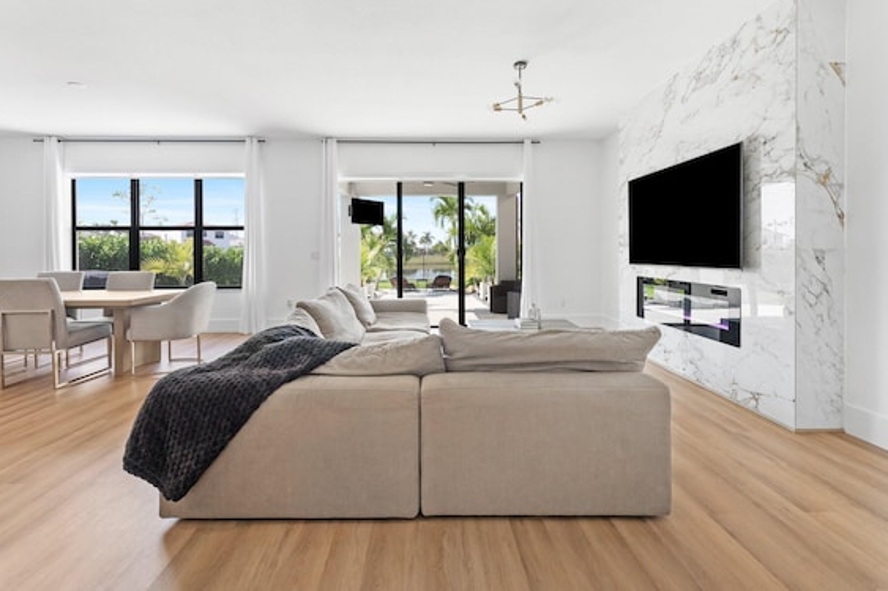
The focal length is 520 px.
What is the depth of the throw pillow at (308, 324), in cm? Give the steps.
Endpoints: (286, 320), (324, 336)
Physical span ≈ 27.9 cm
Apparent span = √((324 - 286)² + (336 - 320)²) = 41 px
Distance = focal length × physical span / apparent span = 520 × 27.9 / 41 = 353.9 cm
